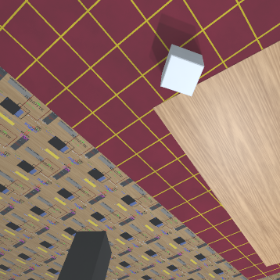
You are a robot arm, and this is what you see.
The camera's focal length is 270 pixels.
Q: how far do the fingers have to go forward to get to the block
In inches, please. Round it. Just the number.
A: 9
Q: Is the block to the gripper's left or to its right?
A: left
